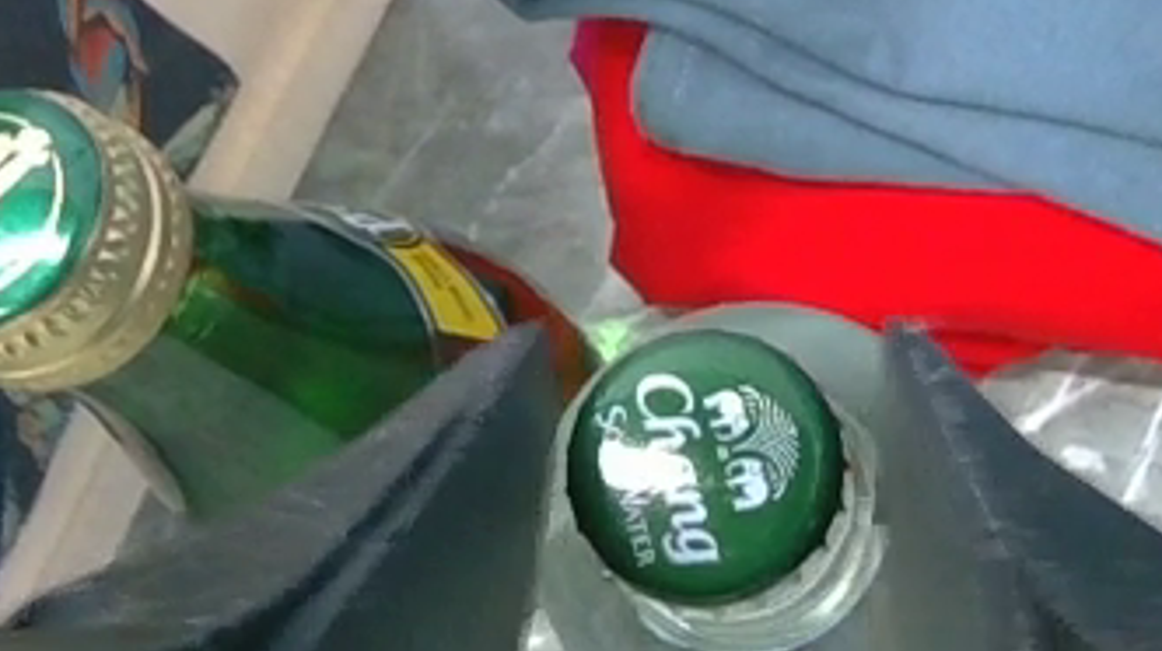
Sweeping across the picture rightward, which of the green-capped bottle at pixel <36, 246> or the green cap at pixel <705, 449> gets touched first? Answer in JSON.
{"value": "the green-capped bottle"}
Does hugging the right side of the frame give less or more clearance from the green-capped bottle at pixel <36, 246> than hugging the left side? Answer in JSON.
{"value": "more"}
